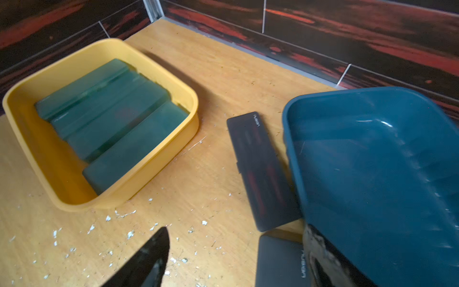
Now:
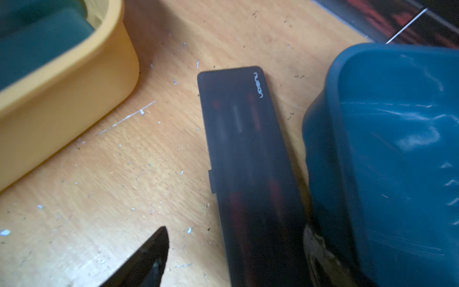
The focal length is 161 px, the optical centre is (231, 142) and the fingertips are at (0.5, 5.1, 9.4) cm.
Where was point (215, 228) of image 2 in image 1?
[242, 192]
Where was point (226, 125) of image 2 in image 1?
[243, 141]
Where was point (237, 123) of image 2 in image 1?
[248, 140]
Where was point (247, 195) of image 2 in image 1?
[256, 173]
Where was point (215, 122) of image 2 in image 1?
[237, 141]
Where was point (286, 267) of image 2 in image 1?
[279, 205]
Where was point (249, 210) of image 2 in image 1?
[258, 180]
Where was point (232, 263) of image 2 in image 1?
[253, 207]
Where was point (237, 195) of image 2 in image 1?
[251, 173]
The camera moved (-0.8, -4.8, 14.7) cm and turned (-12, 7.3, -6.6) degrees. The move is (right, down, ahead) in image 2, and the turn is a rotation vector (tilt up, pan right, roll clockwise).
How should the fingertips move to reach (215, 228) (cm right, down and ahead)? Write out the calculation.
Same point in image 1: (242, 192)
Lens distortion: small
With the camera's turn undone = (242, 192) rotated by (12, -7.3, 6.6) degrees = (218, 157)
Disparity in y = 157 - 228 = -71 px
Pixels from centre = 157 - 142 = 15 px
Depth = (focal length * move down - pixels from centre * move ahead) / disparity = (161 * (-4.8) - 15 * 14.7) / (-71) = (-772.8 - 220.5) / (-71) = -993.3 / (-71) = 14.0 cm
Right of the camera ≈ -1.4 cm
Down from the camera ≈ 7.0 cm
Offset = (right, down, depth) - fingertips = (-1.4, 7.0, 14.0) - (0.5, 5.1, 9.4) = (-1.9, 1.9, 4.6) cm
Between the fingers? no
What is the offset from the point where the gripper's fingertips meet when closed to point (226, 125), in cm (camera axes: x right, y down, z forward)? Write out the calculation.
Same point in image 1: (243, 141)
Lens distortion: small
With the camera's turn undone = (243, 141) rotated by (12, -7.3, 6.6) degrees = (224, 107)
Disparity in y = 107 - 125 = -18 px
Pixels from centre = 107 - 142 = -35 px
Depth = (focal length * move down - pixels from centre * move ahead) / disparity = (161 * (-4.8) - (-35) * 14.7) / (-18) = (-772.8 - (-514.5)) / (-18) = -258.3 / (-18) = 14.4 cm
Right of the camera = (x - centre x) * depth / focal length = (226 - 231) * 14.4 / 161 = -0.4 cm
Down from the camera = (y - centre y) * depth / focal length = (125 - 142) * 14.4 / 161 = -1.5 cm
Offset = (right, down, depth) - fingertips = (-0.4, -1.5, 14.4) - (0.5, 5.1, 9.4) = (-0.9, -6.6, 5.0) cm
Between the fingers? no
